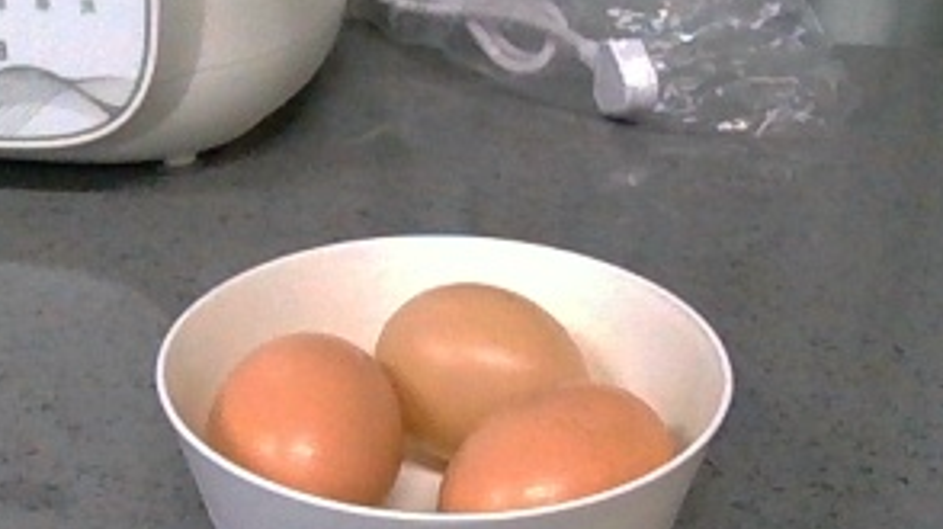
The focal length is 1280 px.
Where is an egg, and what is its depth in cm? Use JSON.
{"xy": [306, 415], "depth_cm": 26.6}
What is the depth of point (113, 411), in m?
0.341
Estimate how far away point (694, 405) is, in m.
0.275
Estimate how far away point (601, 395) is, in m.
0.267
